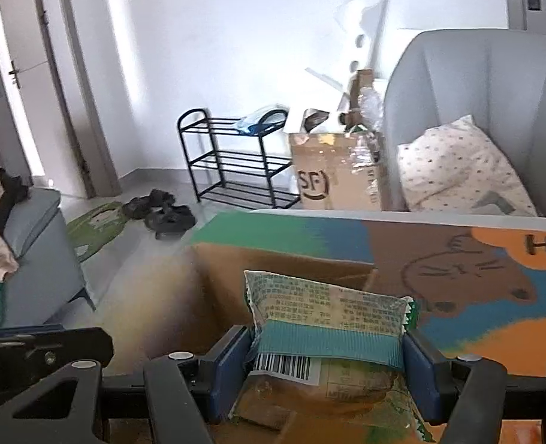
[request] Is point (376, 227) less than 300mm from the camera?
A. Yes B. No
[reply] B
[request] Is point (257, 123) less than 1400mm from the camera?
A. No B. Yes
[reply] A
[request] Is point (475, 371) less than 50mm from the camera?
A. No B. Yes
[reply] A
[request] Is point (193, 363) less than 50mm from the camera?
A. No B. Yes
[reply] A
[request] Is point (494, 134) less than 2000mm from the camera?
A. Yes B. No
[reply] A
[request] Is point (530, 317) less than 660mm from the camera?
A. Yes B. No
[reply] A
